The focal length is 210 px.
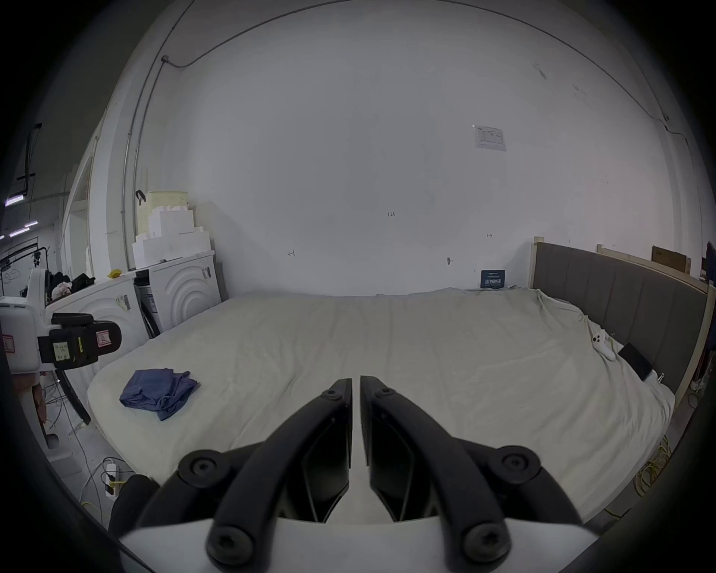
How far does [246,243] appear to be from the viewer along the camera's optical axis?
1.353 meters

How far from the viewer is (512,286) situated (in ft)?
3.629

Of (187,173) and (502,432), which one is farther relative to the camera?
(187,173)

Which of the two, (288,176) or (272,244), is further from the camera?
(272,244)

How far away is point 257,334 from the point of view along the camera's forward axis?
774 mm

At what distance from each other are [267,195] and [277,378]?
1180 millimetres

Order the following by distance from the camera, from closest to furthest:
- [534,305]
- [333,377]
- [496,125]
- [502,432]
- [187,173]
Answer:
[502,432], [333,377], [534,305], [496,125], [187,173]

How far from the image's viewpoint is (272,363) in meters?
0.596

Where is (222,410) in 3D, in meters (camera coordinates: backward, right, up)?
(-0.391, -0.332, -0.301)

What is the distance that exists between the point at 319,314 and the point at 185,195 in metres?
1.416

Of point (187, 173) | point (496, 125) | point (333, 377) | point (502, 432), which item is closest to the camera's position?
point (502, 432)

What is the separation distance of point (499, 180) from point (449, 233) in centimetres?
50.0

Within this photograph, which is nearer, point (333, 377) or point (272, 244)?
point (333, 377)

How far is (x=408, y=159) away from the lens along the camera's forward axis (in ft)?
3.535

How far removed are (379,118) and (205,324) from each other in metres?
1.504

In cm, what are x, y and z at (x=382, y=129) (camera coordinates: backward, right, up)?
(-104.2, 14.4, 94.7)

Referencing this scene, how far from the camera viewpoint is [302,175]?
1.180 m

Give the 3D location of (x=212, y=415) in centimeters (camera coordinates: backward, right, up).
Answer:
(-37.0, -35.2, -31.0)

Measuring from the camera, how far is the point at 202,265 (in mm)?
1180

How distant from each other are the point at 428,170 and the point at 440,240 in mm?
426

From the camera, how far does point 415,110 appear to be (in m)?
0.974

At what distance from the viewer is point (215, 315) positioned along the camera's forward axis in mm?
964

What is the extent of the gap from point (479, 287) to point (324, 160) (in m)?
1.247
